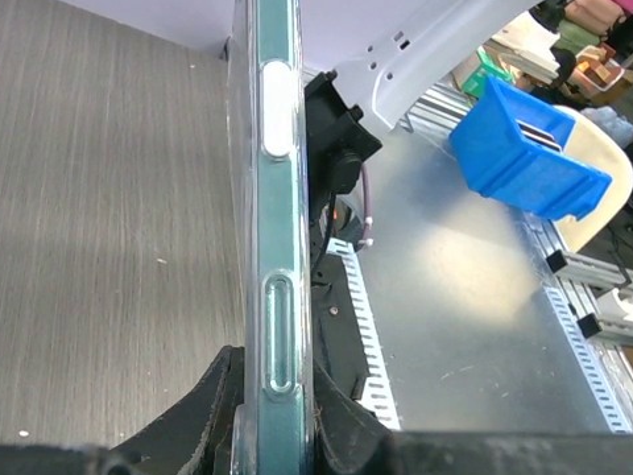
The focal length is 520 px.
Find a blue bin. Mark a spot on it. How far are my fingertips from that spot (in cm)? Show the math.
Where the fingertips would meet: at (267, 359), depth ≈ 14.9 cm
Blue bin: at (508, 168), depth ≈ 75.2 cm
Ahead = object depth - fingertip depth = 75.2 - 14.9 = 60.3 cm
Right of the fingertips ≈ 33.7 cm
Down from the fingertips ≈ -20.4 cm
Total distance = sqrt(ahead^2 + right^2 + down^2) = sqrt(60.3^2 + 33.7^2 + (-20.4)^2) = 72.0 cm
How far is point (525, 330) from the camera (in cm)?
66.3
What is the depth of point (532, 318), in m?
0.685
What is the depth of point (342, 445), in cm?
7.9
